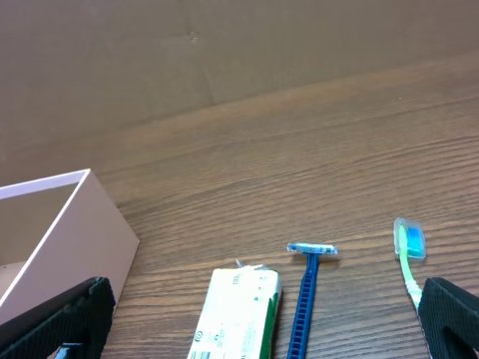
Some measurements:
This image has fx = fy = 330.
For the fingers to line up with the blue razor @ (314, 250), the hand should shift 46 millimeters right.
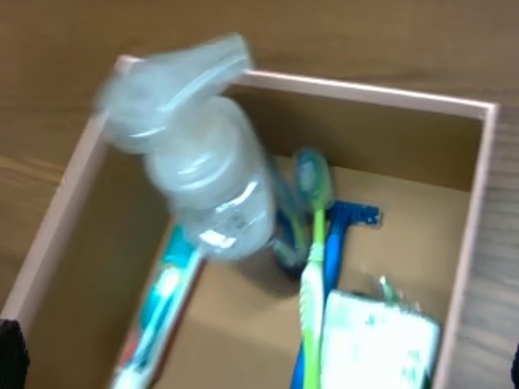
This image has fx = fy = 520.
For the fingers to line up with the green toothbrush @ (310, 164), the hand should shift 26 millimeters right.
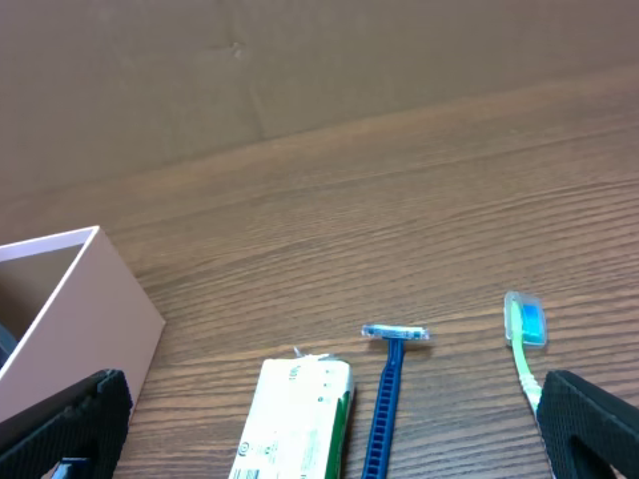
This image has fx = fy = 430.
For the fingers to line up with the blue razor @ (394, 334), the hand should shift 43 millimeters right.
